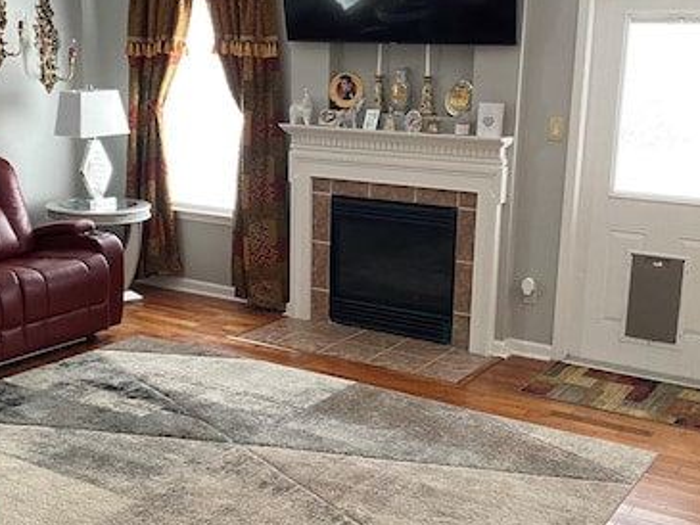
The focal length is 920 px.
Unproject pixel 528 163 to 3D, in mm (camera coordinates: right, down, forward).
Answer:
(960, -531, 4960)

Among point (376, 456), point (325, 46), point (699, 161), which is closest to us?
point (376, 456)

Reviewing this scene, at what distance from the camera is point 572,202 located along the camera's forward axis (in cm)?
485

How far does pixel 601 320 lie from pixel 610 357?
0.21m

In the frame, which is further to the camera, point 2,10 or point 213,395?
point 2,10

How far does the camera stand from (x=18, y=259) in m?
5.09

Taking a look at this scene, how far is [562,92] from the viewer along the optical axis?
4781mm

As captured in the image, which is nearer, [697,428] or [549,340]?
[697,428]

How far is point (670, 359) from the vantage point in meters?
4.80

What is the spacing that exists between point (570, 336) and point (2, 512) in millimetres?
3089

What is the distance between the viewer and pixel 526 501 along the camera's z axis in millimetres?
3406

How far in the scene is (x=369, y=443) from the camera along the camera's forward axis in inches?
153

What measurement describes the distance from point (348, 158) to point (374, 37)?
700mm

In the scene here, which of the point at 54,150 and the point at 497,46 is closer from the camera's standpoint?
the point at 497,46

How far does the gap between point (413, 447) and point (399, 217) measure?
69.7 inches

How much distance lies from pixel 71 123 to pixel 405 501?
3255 millimetres

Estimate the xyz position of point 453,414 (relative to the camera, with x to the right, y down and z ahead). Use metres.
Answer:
(0.48, 0.71, 4.24)

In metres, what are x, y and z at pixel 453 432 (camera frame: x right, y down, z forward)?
(0.46, 0.75, 4.03)

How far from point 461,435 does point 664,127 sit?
192 centimetres

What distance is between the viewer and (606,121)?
4.76 meters

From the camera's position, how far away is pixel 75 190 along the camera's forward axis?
6.41 metres

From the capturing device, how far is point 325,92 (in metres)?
5.46

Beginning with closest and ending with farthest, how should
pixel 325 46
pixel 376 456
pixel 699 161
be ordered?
pixel 376 456, pixel 699 161, pixel 325 46
